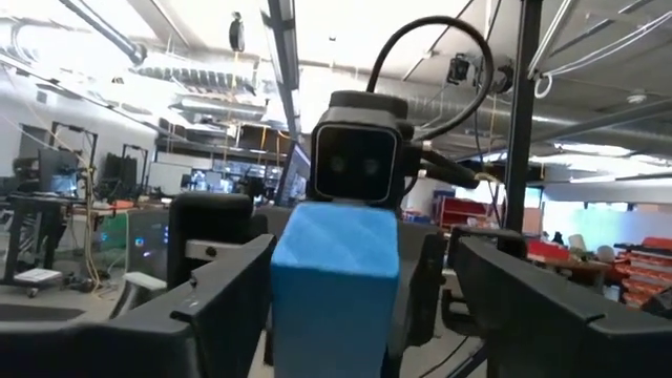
lateral correction for the blue block at (334, 263)	left
